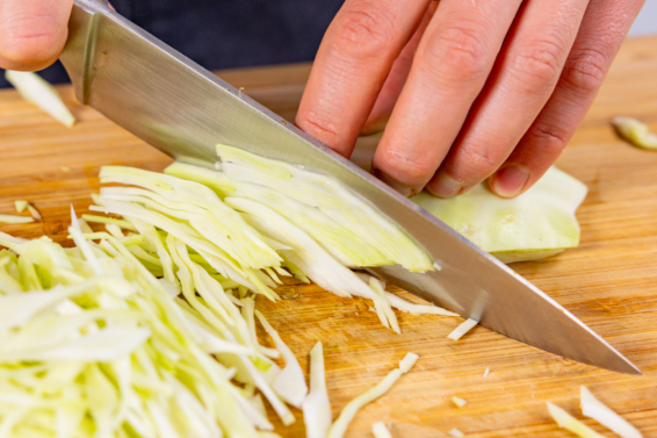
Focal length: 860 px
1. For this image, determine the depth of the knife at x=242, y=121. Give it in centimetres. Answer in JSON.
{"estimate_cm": 26.3}
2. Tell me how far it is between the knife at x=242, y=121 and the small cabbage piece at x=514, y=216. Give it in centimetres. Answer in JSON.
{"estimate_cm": 9.6}
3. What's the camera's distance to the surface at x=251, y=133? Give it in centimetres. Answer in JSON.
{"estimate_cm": 26.4}
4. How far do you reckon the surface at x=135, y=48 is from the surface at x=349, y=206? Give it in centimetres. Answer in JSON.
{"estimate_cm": 8.1}
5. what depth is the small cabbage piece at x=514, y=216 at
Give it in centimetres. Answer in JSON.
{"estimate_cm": 28.2}
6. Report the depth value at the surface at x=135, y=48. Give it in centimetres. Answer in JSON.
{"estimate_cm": 26.1}
